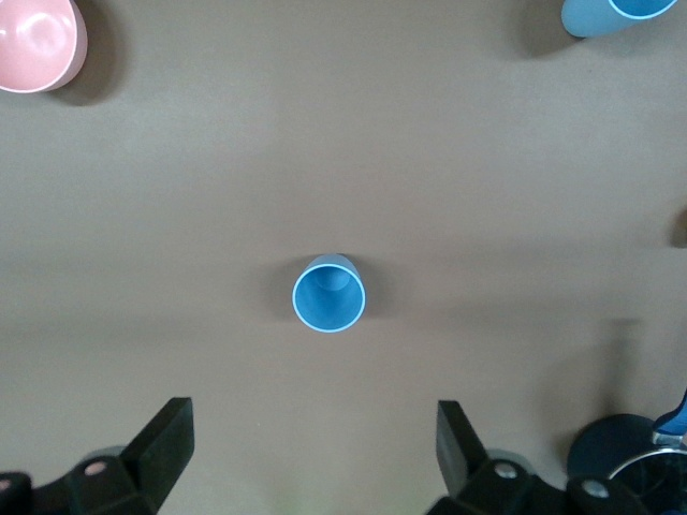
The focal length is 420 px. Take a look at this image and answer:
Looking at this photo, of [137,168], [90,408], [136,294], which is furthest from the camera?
[90,408]

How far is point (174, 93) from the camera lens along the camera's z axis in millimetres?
499

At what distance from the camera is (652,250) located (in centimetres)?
54.1

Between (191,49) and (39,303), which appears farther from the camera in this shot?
(39,303)

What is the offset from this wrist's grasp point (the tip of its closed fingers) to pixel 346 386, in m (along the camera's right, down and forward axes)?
(0.011, 0.122, 0.427)

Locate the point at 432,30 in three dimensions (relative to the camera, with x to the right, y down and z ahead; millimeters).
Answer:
(100, -267, 481)

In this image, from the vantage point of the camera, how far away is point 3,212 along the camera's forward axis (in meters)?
0.534

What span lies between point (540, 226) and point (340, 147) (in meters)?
0.276

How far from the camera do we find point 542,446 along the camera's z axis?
0.613 m

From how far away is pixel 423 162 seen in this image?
1.694ft

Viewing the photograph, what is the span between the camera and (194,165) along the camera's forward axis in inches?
20.41

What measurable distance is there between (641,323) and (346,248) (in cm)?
41.9

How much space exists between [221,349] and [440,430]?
19.19 inches

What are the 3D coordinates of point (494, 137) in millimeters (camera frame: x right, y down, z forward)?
(182, -149, 509)

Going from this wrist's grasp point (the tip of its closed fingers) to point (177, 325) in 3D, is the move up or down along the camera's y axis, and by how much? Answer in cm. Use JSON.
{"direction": "down", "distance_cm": 3.2}

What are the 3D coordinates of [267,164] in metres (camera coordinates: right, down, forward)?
(-0.098, -0.118, 0.518)

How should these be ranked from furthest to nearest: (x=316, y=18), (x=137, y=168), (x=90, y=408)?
(x=90, y=408) > (x=137, y=168) > (x=316, y=18)

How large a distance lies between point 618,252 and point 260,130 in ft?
1.604

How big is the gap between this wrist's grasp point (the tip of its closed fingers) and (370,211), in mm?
389

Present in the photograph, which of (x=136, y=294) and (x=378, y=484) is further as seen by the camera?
(x=378, y=484)

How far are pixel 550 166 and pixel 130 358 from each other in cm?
61.9

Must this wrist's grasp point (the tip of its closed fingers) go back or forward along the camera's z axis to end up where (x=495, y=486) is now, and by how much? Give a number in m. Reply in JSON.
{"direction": "back", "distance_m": 0.066}

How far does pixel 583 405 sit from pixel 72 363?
73.5 cm

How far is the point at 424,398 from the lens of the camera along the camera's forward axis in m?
0.594

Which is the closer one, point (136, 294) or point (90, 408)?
point (136, 294)

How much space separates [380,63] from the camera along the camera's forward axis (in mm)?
490

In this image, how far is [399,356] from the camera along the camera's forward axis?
57.9cm
